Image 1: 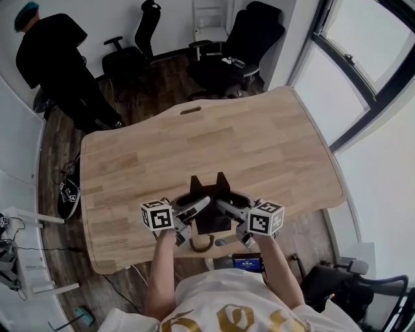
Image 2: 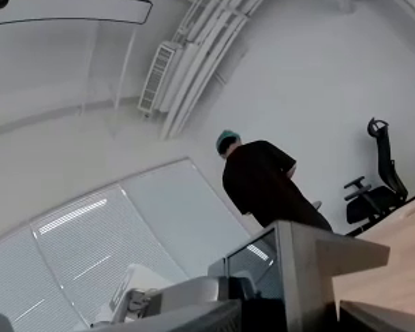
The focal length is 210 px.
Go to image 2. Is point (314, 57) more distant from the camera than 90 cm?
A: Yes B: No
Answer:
A
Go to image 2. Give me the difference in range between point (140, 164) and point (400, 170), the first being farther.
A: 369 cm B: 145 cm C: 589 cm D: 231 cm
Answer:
B
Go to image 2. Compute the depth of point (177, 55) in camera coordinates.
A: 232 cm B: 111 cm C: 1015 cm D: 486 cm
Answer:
A
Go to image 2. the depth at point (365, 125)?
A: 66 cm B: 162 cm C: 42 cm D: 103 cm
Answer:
B
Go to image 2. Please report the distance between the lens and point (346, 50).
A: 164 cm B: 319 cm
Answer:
A
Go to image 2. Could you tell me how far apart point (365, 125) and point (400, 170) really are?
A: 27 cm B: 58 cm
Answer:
B
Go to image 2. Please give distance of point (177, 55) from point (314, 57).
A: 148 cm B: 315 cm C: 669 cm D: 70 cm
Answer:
A
